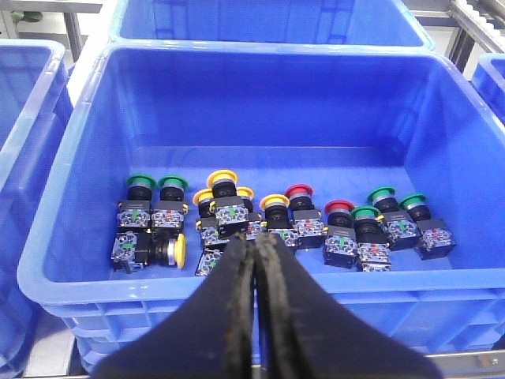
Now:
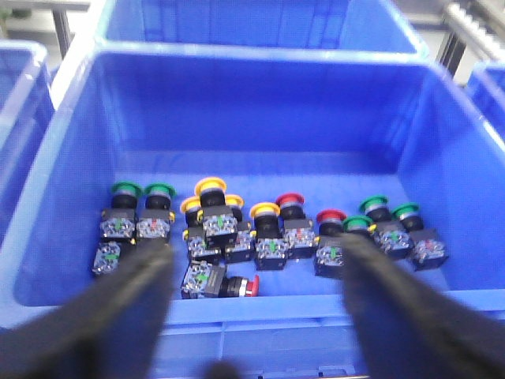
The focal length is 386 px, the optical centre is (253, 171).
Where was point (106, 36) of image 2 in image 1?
[119, 34]
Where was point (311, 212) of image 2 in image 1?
[320, 203]
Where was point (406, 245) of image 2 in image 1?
[414, 234]
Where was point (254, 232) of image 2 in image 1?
[265, 223]
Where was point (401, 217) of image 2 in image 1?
[408, 207]
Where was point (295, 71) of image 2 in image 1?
[303, 65]
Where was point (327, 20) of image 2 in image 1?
[335, 16]
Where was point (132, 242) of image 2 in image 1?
[148, 231]
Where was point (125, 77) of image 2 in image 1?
[139, 74]
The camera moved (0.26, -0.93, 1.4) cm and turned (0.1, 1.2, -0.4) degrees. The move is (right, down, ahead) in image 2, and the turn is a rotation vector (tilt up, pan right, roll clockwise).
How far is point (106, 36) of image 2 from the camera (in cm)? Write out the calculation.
In image 1: (119, 34)
Lens distortion: small
Corrected for the turn = (119, 34) rotated by (-0.1, -1.2, 0.4) degrees = (111, 33)
Shift in x = 111 - 106 = 5 px, too small to triangulate
Depth ≈ 47.7 cm
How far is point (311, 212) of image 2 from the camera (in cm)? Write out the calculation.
In image 1: (320, 203)
Lens distortion: small
Corrected for the turn = (320, 203) rotated by (-0.1, -1.2, 0.4) degrees = (311, 204)
Shift in y = 204 - 212 = -8 px, too small to triangulate
Depth ≈ 50.8 cm
